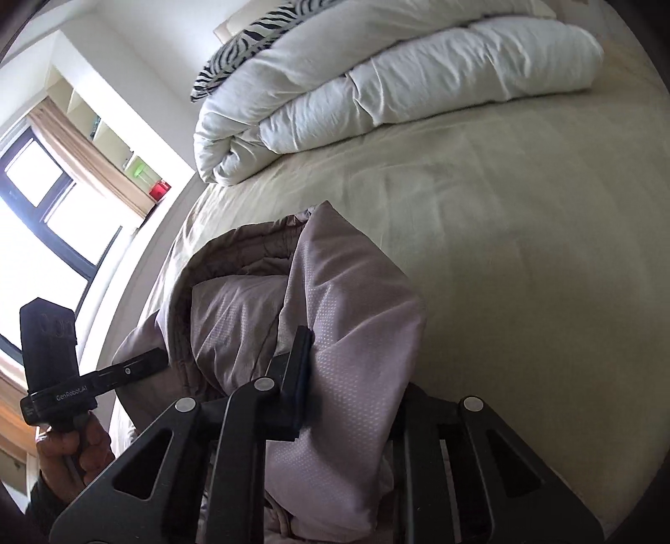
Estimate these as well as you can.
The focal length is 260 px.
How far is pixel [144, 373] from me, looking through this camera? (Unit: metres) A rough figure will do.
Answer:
0.17 m
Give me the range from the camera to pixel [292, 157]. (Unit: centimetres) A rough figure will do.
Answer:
53 cm
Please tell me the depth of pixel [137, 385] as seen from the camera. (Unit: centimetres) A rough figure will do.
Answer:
17 cm
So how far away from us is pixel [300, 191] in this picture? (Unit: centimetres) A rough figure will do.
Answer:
41 cm
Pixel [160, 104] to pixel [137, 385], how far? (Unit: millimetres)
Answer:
1792 mm
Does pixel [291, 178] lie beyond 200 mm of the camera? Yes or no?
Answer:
Yes
